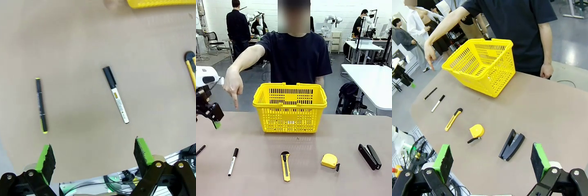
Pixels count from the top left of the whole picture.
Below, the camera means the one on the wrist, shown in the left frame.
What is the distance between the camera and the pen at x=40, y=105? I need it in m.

Roughly 0.324 m.

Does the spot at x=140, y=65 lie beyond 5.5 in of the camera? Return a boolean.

True

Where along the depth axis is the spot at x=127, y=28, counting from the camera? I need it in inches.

About 12.3 in from the camera.

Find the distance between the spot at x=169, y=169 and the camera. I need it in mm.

Close to 89 mm.

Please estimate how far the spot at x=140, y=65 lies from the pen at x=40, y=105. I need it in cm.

My estimate is 24.7 cm.

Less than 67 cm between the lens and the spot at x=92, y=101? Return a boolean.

True

